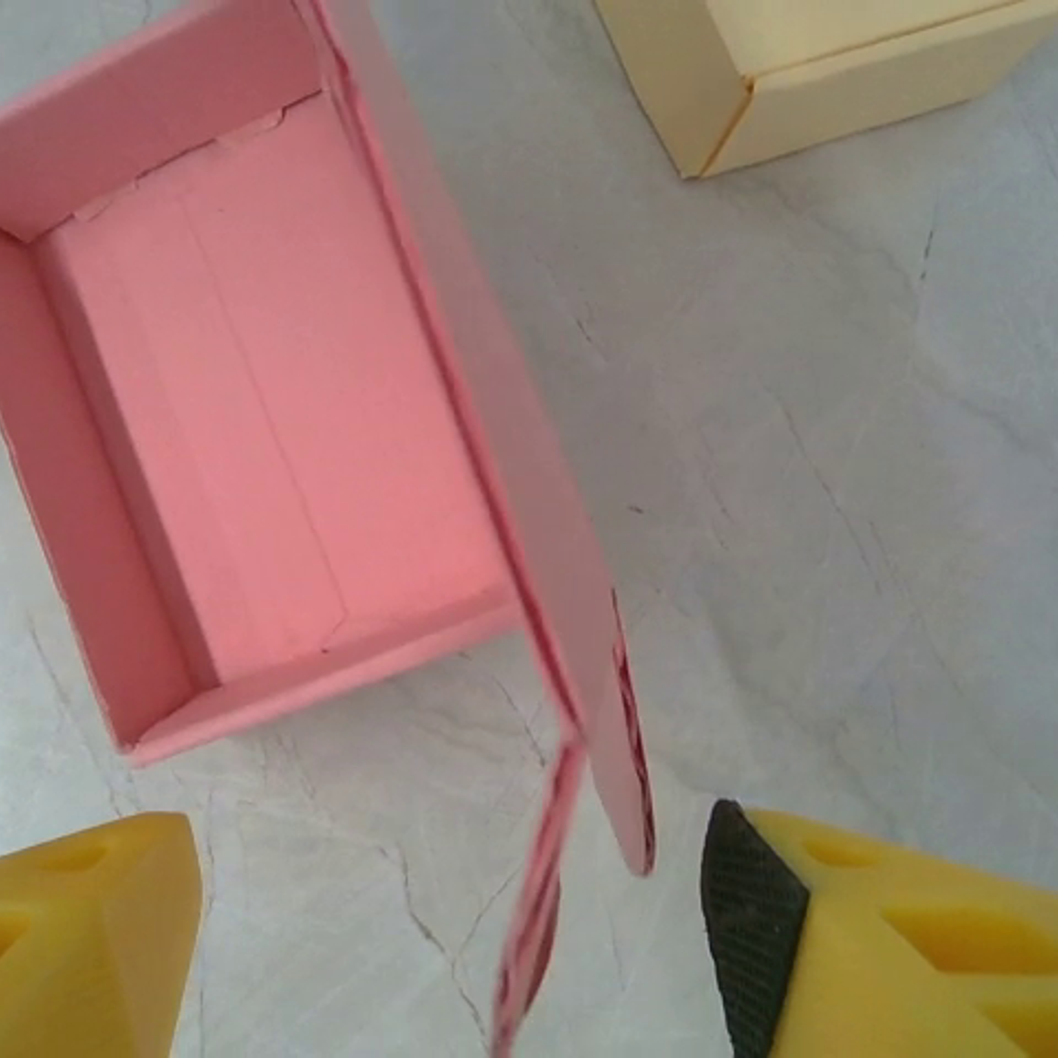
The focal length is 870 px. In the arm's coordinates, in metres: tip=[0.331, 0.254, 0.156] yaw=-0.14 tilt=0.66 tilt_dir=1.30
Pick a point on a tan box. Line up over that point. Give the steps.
Tan box: at (746, 82)
Spot straight below the gripper: (404, 768)
Offset right in the image ≈ 0.091 m
Offset up in the image ≈ 0.179 m
Image right, in the arm's axes = (cos(yaw), sin(yaw)) = (cos(-0.14), sin(-0.14)) = (0.990, -0.140)
Image up, in the arm's axes = (-sin(yaw), cos(yaw)) = (0.140, 0.990)
Move = offset right · image right + offset up · image up = 0.091 · (0.990, -0.140) + 0.179 · (0.140, 0.990) = (0.115, 0.164) m
New position = tip + move = (0.331, 0.254) + (0.115, 0.164) = (0.446, 0.418) m
Length of the move = √(0.115² + 0.164²) = 0.200 m
Lined up to begin with (within 0.02 m)? 0.200 ≥ 0.02, so no
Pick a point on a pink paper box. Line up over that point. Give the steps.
Pink paper box: at (294, 474)
Spot straight below the gripper: (404, 768)
Offset right in the image ≈ -0.029 m
Offset up in the image ≈ 0.077 m
Image right, in the arm's axes = (cos(yaw), sin(yaw)) = (cos(-0.14), sin(-0.14)) = (0.990, -0.140)
Image up, in the arm's axes = (-sin(yaw), cos(yaw)) = (0.140, 0.990)
Move = offset right · image right + offset up · image up = -0.029 · (0.990, -0.140) + 0.077 · (0.140, 0.990) = (-0.018, 0.080) m
New position = tip + move = (0.331, 0.254) + (-0.018, 0.080) = (0.313, 0.334) m
Length of the move = √((-0.018)² + 0.080²) = 0.082 m
Lined up to begin with (within 0.02 m)? 0.082 ≥ 0.02, so no
